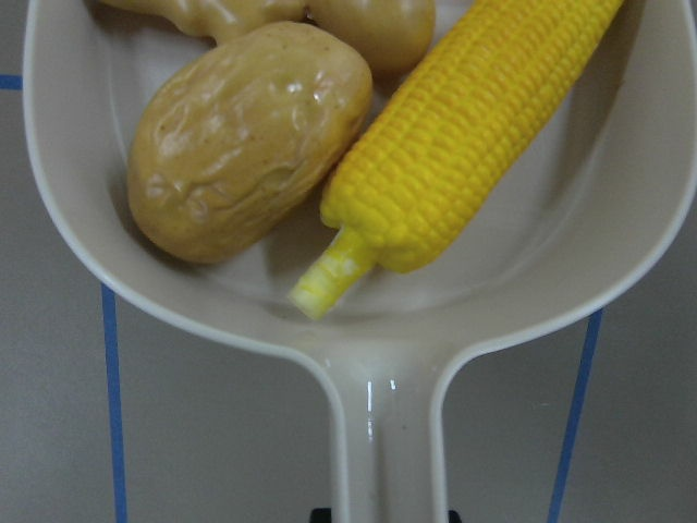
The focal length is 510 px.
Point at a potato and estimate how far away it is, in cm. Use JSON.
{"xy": [247, 128], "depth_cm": 15.1}
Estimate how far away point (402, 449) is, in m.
0.132
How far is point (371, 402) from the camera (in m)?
0.135
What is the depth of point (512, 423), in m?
0.450
